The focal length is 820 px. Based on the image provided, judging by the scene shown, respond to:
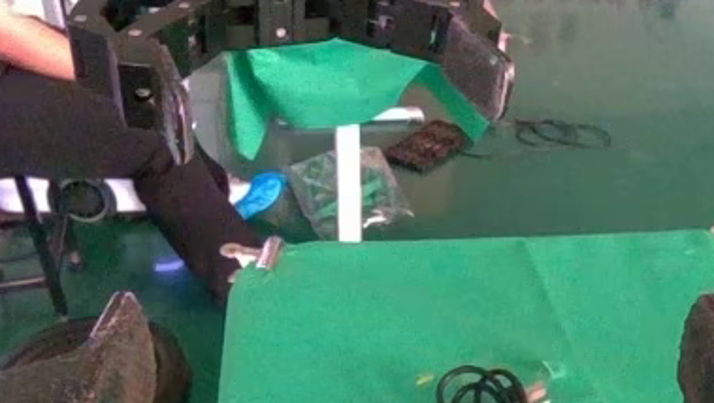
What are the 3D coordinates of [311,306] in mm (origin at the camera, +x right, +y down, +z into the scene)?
(-46, 108, 840)

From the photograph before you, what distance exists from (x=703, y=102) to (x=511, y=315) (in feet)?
8.643

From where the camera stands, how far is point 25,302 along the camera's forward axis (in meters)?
2.056

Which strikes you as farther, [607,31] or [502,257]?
[607,31]

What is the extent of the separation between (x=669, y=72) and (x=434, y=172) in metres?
1.298

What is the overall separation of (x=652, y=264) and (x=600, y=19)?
3.277m

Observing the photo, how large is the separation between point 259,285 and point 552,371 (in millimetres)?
320

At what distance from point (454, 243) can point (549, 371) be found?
23.4cm

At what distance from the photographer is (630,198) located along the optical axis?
2558mm

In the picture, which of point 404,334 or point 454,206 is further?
point 454,206

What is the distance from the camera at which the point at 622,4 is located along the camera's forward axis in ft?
13.494

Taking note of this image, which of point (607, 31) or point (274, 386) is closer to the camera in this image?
point (274, 386)

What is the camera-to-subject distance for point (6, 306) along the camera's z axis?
6.678 ft

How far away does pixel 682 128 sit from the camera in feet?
9.711

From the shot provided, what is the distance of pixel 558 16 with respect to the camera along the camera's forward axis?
399.7cm

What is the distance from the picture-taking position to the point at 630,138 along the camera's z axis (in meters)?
2.893

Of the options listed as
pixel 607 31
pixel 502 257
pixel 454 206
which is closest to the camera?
pixel 502 257

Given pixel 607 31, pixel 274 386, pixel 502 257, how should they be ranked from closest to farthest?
pixel 274 386 → pixel 502 257 → pixel 607 31

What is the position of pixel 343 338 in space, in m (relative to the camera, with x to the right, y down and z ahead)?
(-0.013, 0.133, 0.793)

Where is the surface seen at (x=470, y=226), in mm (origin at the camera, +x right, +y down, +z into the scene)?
(331, 77, 2413)

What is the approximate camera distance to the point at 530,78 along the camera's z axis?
11.028ft

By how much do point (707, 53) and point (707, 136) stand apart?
2.665 feet

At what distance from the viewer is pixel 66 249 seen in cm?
223.0
